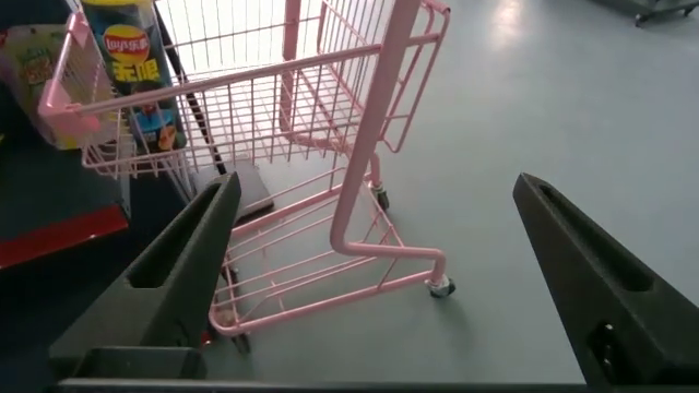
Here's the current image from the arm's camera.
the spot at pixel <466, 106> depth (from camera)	1.658 meters
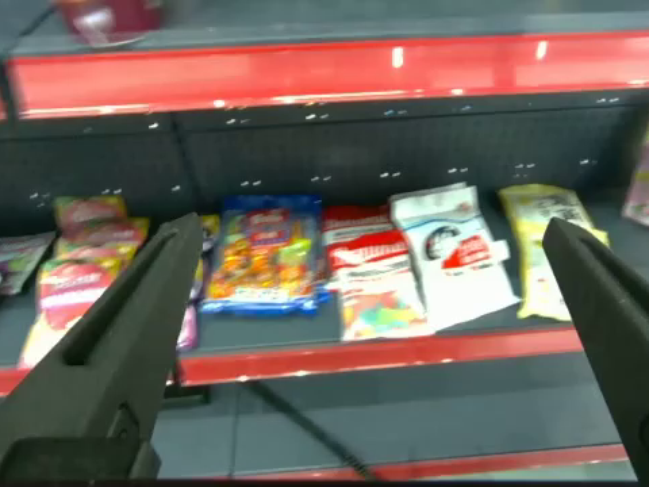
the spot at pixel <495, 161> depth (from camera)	0.755 meters
